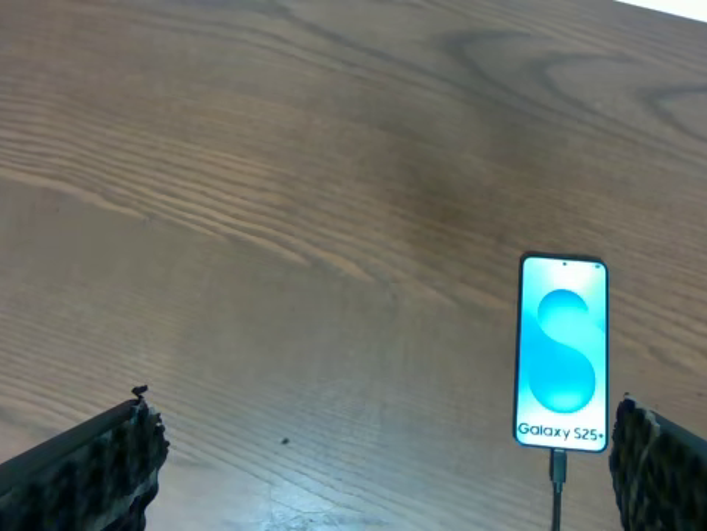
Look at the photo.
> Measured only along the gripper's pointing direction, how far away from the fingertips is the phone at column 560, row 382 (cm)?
23.9
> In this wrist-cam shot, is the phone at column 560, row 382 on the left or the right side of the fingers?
right
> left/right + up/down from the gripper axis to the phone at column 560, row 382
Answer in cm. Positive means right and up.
13.8, -18.6
